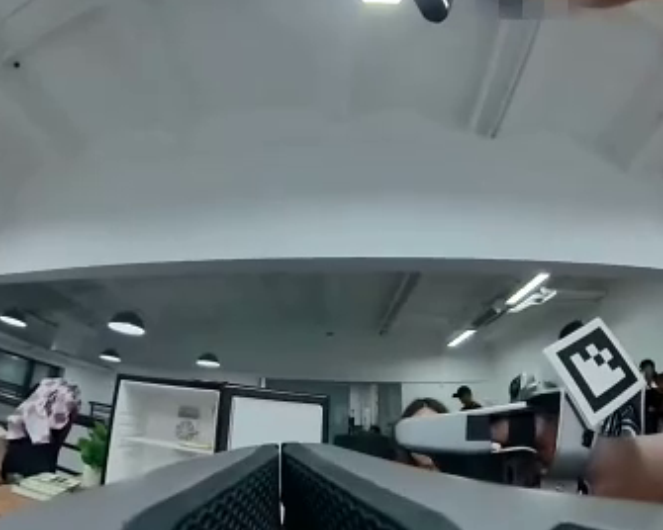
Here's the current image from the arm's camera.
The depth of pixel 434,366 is 5.5 meters.
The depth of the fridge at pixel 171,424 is 0.9 meters.
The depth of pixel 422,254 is 2.0 meters.
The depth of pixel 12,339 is 3.6 meters.
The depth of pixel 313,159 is 2.4 meters.
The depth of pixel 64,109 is 2.2 meters.
